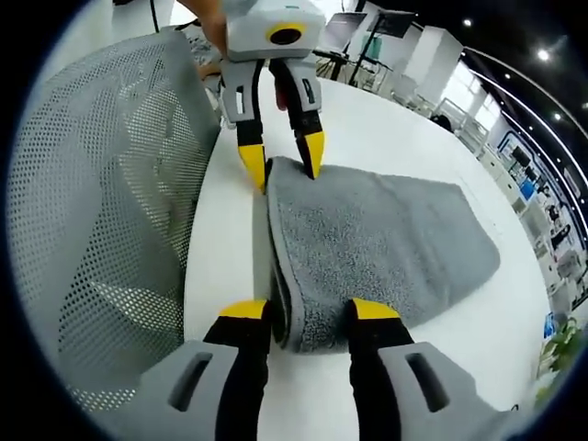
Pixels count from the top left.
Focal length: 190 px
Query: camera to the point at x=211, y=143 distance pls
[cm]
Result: 22.4 cm
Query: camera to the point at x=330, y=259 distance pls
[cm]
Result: 14.6 cm
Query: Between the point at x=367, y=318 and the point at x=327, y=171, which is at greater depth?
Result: The point at x=327, y=171
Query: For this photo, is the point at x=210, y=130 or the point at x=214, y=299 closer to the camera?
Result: The point at x=214, y=299
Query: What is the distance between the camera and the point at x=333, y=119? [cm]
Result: 34.9 cm
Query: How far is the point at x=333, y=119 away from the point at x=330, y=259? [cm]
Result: 30.5 cm
